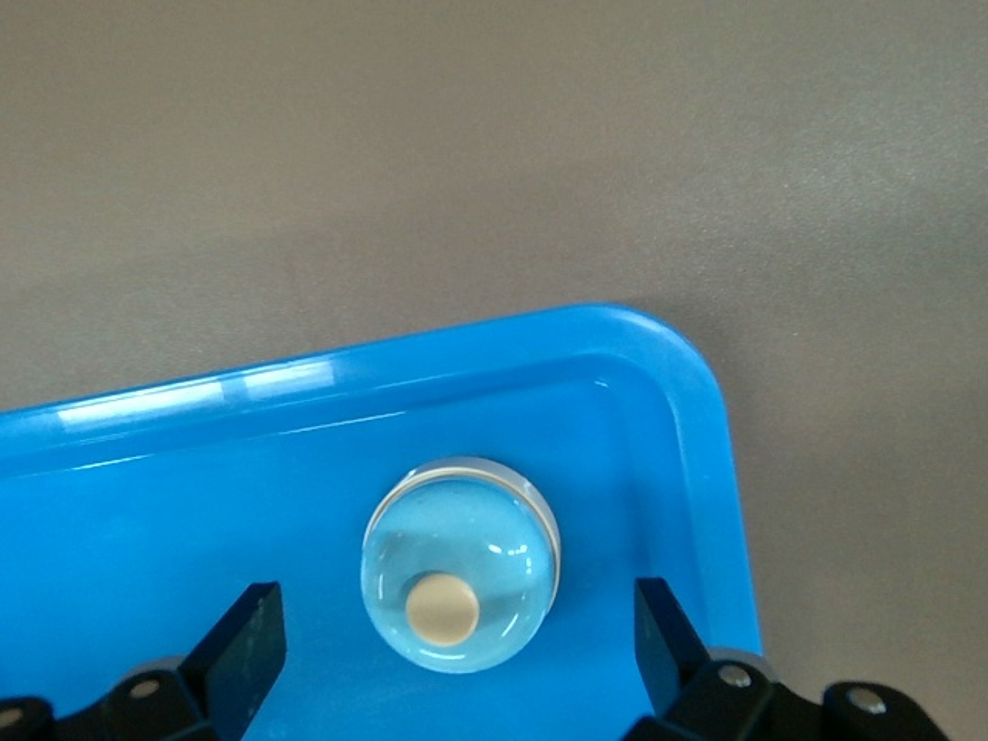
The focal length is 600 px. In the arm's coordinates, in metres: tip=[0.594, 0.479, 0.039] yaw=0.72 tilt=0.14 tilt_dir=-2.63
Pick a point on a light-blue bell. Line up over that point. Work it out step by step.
Light-blue bell: at (462, 564)
Where the gripper would land: (458, 590)
Error right in the image ≈ 0.000 m
Error up in the image ≈ 0.006 m
Image right, in the arm's axes = (cos(yaw), sin(yaw)) = (cos(0.72), sin(0.72)) = (0.752, 0.659)
Image up, in the arm's axes = (-sin(yaw), cos(yaw)) = (-0.659, 0.752)
Move = error right × image right + error up × image up = 0.000 × (0.752, 0.659) + 0.006 × (-0.659, 0.752) = (-0.004, 0.005) m
Goal = tip + move = (0.594, 0.479) + (-0.004, 0.005) = (0.590, 0.484) m
Length of the move = √((-0.004)² + 0.005²) = 0.006 m
Already lined up (within 0.02 m)? 0.006 < 0.02, so yes
